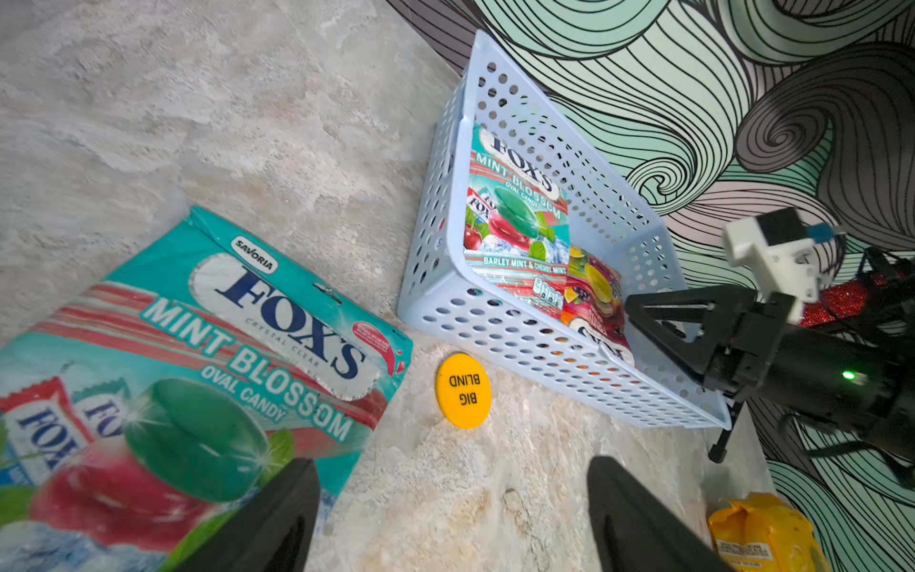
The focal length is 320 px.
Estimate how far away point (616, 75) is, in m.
0.42
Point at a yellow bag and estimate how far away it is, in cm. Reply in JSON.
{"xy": [764, 539], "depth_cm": 34.5}
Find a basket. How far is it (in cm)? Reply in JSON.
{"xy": [449, 304], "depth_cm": 19.0}
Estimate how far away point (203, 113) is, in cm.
19.4
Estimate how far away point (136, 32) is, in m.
0.19
